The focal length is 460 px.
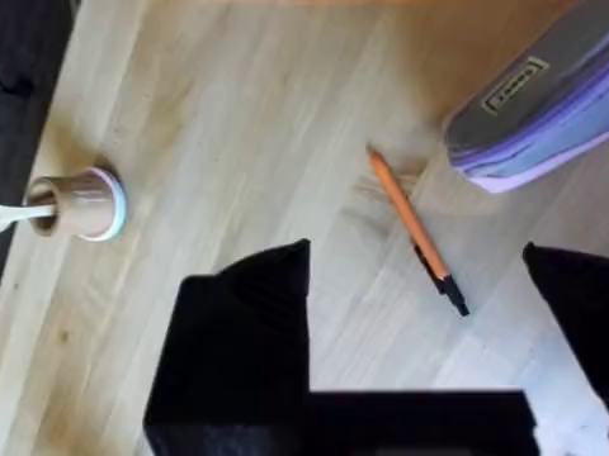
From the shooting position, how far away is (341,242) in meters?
0.40

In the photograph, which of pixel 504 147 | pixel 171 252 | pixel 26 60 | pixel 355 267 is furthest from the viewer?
pixel 26 60

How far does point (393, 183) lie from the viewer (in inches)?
14.61

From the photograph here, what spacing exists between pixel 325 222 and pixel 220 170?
0.387 feet

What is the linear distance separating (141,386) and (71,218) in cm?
20.2

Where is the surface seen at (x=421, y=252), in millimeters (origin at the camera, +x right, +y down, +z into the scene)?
(94, 20, 368)

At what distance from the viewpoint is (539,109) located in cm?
24.9

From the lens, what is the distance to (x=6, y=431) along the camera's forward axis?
64.0 cm

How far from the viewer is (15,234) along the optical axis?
0.58 meters

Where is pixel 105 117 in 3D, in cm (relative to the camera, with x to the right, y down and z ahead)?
(-21.1, -11.8, 49.6)

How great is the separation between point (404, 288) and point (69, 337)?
0.42 metres

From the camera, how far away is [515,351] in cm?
35.1

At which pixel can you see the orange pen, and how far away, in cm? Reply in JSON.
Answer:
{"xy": [415, 231], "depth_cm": 36.5}

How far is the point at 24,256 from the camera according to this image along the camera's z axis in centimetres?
57.9

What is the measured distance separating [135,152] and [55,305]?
23.0 cm

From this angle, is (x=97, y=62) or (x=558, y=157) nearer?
(x=558, y=157)

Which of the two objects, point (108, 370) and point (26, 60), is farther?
point (26, 60)

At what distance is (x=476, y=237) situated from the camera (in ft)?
1.16
